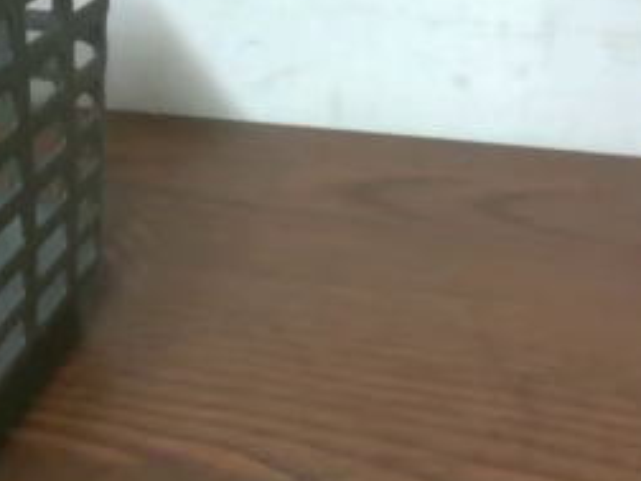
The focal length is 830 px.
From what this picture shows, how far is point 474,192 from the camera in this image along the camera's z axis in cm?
54.2

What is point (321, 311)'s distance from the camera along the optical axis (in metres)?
0.420

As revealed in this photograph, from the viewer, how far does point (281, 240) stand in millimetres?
478

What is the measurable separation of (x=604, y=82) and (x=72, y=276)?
40.3 cm

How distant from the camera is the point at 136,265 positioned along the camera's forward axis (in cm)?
44.7

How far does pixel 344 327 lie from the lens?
1.338 ft

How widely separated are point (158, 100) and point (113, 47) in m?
0.051

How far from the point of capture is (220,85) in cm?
61.8

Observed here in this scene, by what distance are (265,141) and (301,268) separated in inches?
6.65

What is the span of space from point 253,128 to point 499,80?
0.182 m

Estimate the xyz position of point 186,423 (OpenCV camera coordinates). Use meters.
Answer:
(-0.056, 0.077, 0.346)

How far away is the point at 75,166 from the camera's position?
0.328 metres

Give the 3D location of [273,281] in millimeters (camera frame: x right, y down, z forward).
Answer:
(-25, 22, 441)

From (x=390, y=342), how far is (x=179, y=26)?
316 mm

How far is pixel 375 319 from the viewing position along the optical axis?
0.415 m

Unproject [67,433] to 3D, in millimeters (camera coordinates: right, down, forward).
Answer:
(-104, 79, 337)

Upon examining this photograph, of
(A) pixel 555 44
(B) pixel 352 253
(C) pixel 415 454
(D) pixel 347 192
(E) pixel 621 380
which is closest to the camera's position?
(C) pixel 415 454

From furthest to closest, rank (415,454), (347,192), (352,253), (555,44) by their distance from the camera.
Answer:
(555,44)
(347,192)
(352,253)
(415,454)

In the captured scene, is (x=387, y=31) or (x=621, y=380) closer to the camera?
(x=621, y=380)

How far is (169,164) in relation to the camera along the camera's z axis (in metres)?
0.558

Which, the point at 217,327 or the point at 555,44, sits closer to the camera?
the point at 217,327

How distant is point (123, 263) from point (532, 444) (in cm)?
23.4

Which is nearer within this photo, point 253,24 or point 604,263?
point 604,263
